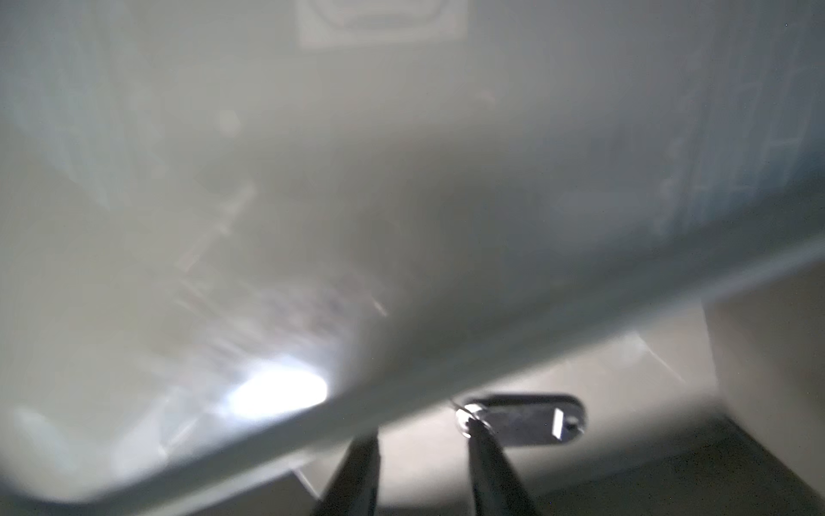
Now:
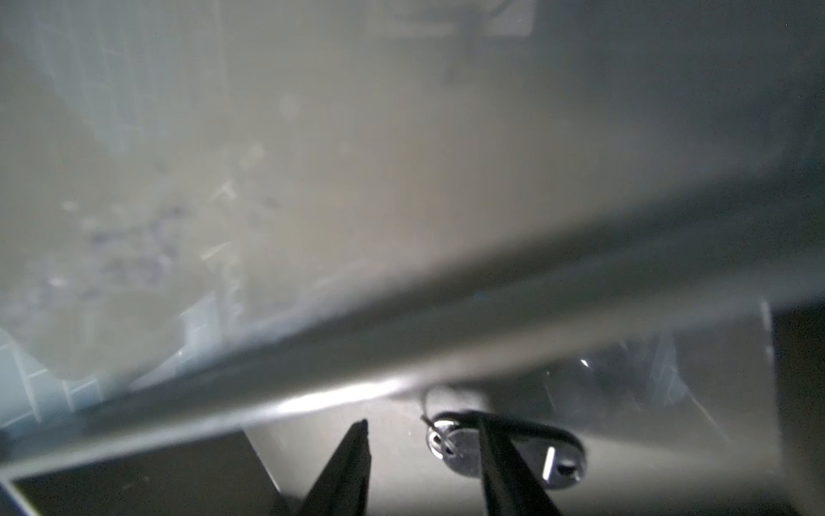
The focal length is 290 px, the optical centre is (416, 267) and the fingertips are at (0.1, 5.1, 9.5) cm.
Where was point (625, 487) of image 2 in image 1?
[617, 426]
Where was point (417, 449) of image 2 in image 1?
[449, 436]
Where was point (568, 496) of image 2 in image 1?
[576, 446]
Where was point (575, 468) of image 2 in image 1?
[579, 422]
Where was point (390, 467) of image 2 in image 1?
[427, 457]
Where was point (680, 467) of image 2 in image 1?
[652, 405]
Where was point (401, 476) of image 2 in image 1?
[437, 462]
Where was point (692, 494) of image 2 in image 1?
[665, 420]
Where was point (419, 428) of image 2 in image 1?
[450, 417]
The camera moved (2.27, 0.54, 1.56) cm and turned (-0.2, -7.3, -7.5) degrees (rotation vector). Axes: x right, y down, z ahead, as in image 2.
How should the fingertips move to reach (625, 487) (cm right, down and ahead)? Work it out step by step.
In image 1: (617, 426)
Lens distortion: small
Without the rotation = (617, 426) rotated by (0.2, 7.3, 7.5) degrees = (651, 470)
Disparity in x = 651 - 625 = 26 px
Pixels from centre = 651 - 416 = 235 px
Depth = (focal length · move right - pixels from centre · move ahead) / disparity = (290 · 2.27 - 235 · 1.56) / 26 = (658.3 - 366.6) / 26 = 291.7 / 26 = 11.2 cm
Right of the camera ≈ 8.1 cm
Down from the camera ≈ 8.0 cm
Offset = (right, down, depth) - fingertips = (8.1, 8.0, 11.2) - (0.1, 5.1, 9.5) = (8.0, 2.9, 1.7) cm
Between the fingers? no
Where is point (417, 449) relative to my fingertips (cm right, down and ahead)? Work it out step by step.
In image 1: (449, 436)
Lens distortion: small
Without the rotation = (449, 436) rotated by (0.2, 7.3, 7.5) degrees = (464, 443)
Disparity in x = 464 - 417 = 47 px
Pixels from centre = 464 - 416 = 48 px
Depth = (focal length · move right - pixels from centre · move ahead) / disparity = (290 · 2.27 - 48 · 1.56) / 47 = (658.3 - 74.88) / 47 = 583.42 / 47 = 12.4 cm
Right of the camera ≈ 0.0 cm
Down from the camera ≈ 7.3 cm
Offset = (right, down, depth) - fingertips = (0.0, 7.3, 12.4) - (0.1, 5.1, 9.5) = (-0.1, 2.2, 2.9) cm
Between the fingers? no
